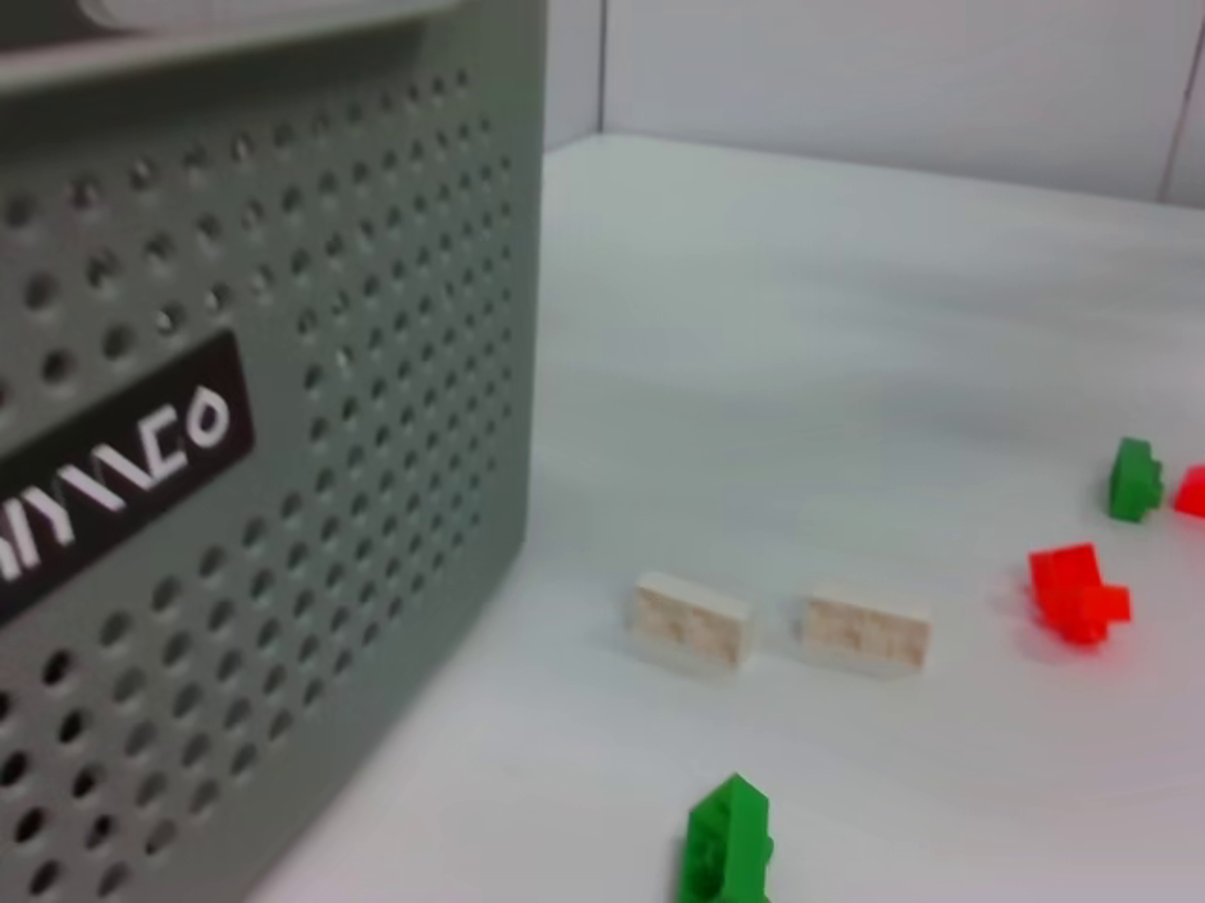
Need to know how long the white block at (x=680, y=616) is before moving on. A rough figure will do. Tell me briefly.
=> It's about 3 centimetres long.
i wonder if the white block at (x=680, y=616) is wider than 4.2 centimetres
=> No
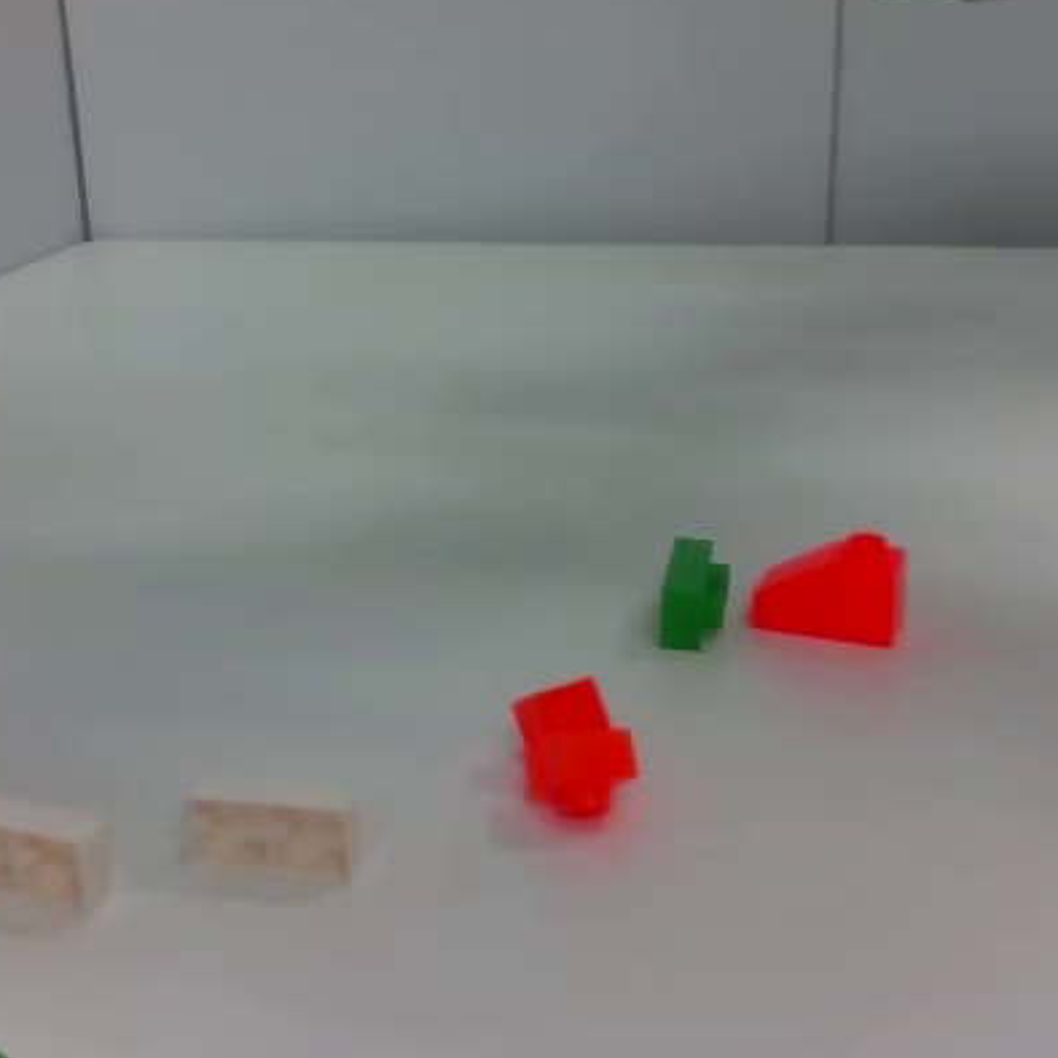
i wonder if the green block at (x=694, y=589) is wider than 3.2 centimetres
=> No
